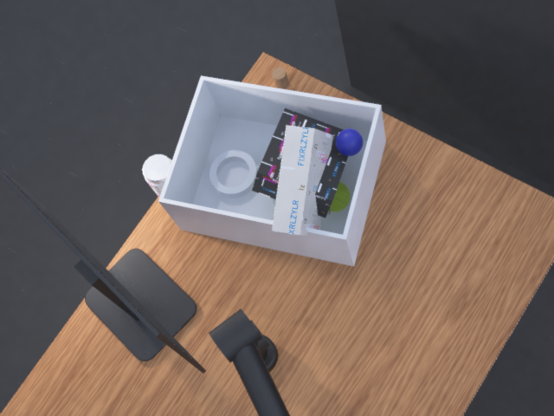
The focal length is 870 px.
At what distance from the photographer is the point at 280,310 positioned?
1.851 meters

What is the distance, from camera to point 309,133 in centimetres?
167.8

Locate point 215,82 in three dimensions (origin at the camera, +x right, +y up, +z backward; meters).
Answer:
(-0.132, 0.271, -1.893)

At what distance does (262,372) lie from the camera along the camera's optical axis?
1443 mm

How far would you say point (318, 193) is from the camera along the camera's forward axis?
69.06 inches

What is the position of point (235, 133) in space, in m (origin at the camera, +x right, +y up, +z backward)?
(-0.097, 0.171, -2.024)

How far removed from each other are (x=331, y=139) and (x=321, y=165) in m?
0.078

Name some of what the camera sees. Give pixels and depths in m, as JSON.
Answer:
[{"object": "ball", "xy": [349, 142], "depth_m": 1.787}, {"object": "cylinder", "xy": [280, 78], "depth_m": 2.006}]

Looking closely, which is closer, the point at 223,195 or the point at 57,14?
the point at 223,195

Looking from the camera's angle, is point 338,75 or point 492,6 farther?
point 338,75

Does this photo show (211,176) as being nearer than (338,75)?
Yes

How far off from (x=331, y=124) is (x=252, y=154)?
0.200 meters

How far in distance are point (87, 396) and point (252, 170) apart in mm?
603

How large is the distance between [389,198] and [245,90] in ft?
1.279

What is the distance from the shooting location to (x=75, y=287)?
2.658m

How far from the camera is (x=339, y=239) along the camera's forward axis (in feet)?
5.625

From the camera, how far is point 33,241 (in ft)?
8.994

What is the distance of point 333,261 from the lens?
6.117 feet
